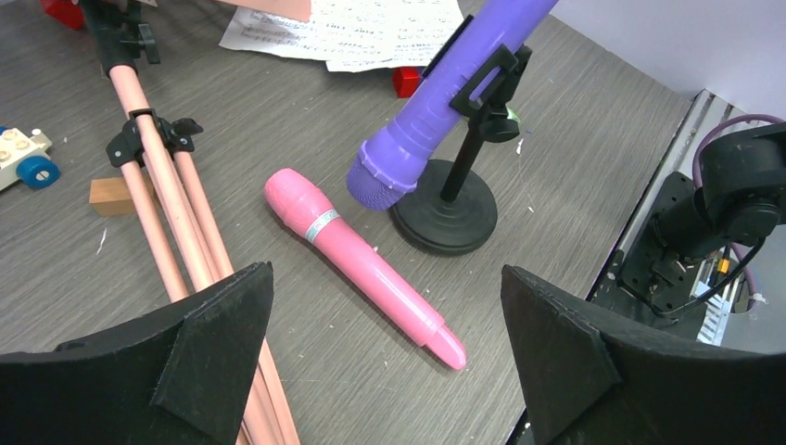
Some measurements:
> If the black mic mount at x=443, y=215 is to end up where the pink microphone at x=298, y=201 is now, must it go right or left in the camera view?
Left.
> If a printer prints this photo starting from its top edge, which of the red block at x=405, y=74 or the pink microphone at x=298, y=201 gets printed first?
The red block.
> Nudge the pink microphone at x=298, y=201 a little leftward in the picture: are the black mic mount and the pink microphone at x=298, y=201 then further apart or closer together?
Further apart.
